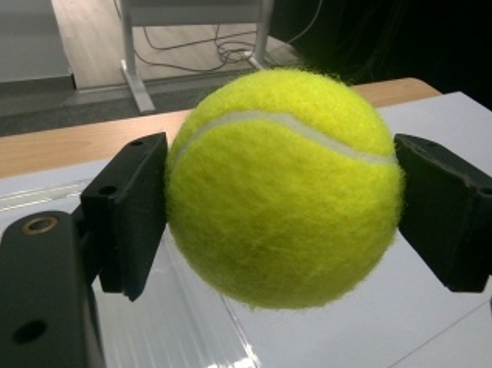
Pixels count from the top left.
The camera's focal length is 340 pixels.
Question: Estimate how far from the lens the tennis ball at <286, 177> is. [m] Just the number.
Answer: 0.080

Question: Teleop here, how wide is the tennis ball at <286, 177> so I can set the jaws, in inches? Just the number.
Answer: 2.6

